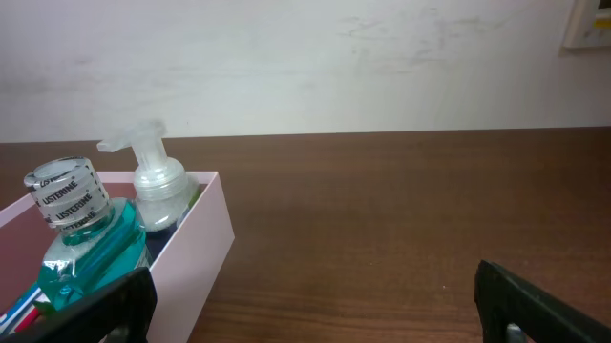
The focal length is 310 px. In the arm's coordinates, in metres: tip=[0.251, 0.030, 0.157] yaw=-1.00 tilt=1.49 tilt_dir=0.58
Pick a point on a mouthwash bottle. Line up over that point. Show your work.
Mouthwash bottle: at (81, 242)
Going straight down, the gripper lands: below the image
Offset right in the image: about -0.128 m
Offset up in the image: about 0.065 m
Image right, in the arm's axes = (cos(yaw), sin(yaw)) = (cos(-1.00), sin(-1.00)) = (0.540, -0.841)
Image up, in the arm's axes = (-sin(yaw), cos(yaw)) = (0.841, 0.540)
Move = offset right * image right + offset up * image up = -0.128 * (0.540, -0.841) + 0.065 * (0.841, 0.540) = (-0.014, 0.143) m
New position = tip + move = (0.251, 0.030) + (-0.014, 0.143) = (0.237, 0.173) m
Length of the move = sqrt((-0.014)^2 + 0.143^2) = 0.144 m
Lined up before moving (within 0.02 m)? 0.144 >= 0.02, so no
